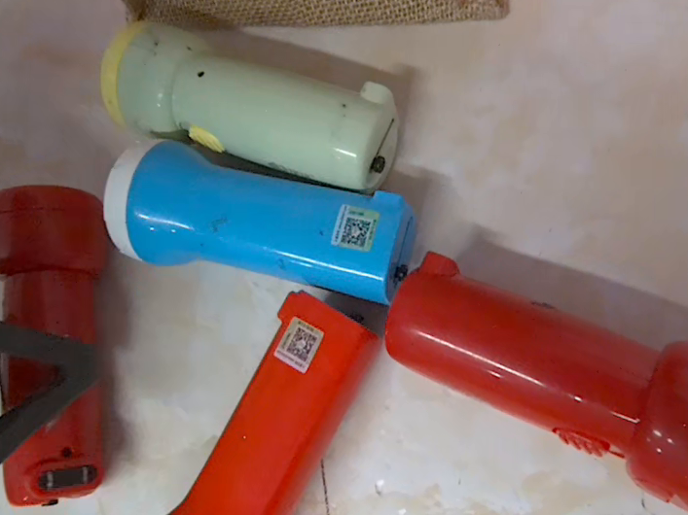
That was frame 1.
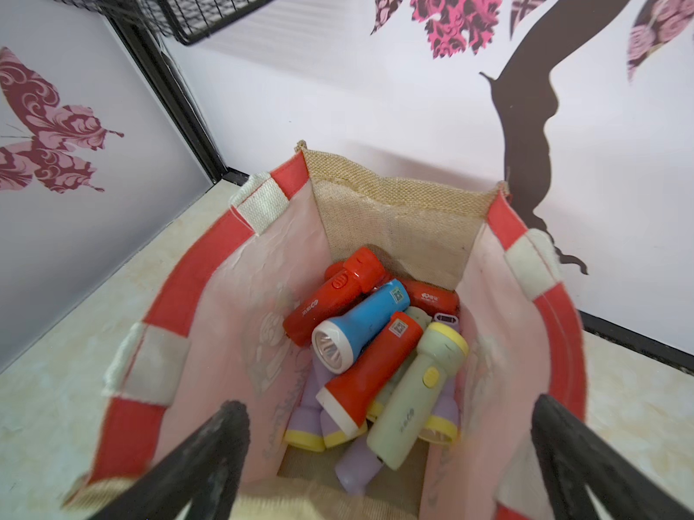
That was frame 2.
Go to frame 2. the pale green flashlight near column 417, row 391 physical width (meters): 0.04
